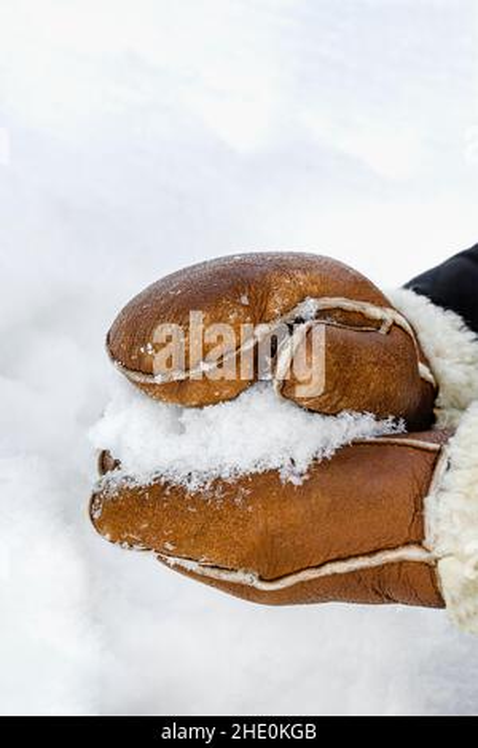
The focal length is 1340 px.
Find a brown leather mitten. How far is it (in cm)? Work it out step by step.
Location: (282, 321)
Edges: (117, 321), (423, 356)
Span in the image = √((423 - 117)² + (356 - 321)²) = 308 px
True span ≈ 17.0 cm
Depth = focal length · true span / span in the image = 1340 · 17.0 / 308 = 74.0 cm
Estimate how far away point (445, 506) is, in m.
0.70
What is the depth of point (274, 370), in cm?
71.8
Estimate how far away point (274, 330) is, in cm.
72.6
